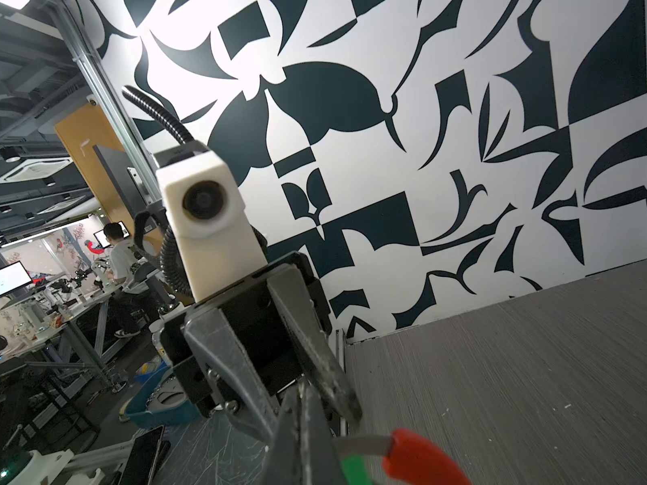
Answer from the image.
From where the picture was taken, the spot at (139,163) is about 615 mm away.
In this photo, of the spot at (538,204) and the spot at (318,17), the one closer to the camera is the spot at (318,17).
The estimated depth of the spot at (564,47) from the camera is 554 mm.
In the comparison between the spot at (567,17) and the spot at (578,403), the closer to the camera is the spot at (578,403).
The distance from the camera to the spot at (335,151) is 620 mm.
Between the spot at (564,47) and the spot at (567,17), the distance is 43 mm.
